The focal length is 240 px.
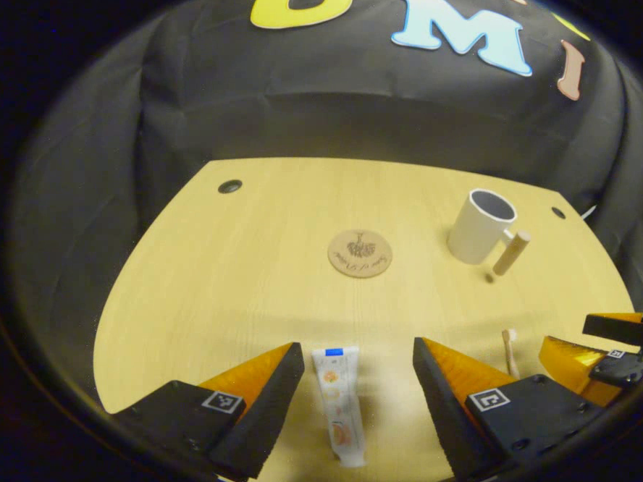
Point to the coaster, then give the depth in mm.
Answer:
[359,252], 350 mm

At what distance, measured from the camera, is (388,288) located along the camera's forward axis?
0.298 m

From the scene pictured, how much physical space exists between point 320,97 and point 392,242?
46.6 cm

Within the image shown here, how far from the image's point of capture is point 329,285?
1.013 feet

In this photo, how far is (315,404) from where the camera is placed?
0.193 m

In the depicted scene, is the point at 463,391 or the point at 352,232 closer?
the point at 463,391

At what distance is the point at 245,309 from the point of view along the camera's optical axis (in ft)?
0.917

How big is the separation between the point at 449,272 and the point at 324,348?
221 mm

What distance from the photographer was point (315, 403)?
19.5 centimetres

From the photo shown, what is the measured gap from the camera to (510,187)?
0.516 meters

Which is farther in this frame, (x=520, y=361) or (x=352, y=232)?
(x=352, y=232)

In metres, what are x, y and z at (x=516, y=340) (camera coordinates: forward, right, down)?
(0.208, 0.264, 0.162)

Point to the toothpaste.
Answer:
[342, 404]

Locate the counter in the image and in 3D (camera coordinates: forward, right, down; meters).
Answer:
(213, 278), at (0.319, -0.163, 0.062)

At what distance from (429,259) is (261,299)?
10.16 inches

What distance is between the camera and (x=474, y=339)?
22.6 cm

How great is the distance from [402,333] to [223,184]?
0.524m

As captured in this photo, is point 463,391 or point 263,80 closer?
point 463,391

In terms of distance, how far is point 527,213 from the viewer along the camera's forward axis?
0.416 meters

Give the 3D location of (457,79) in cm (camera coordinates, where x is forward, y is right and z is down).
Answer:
(38.1, 32.9, -48.3)
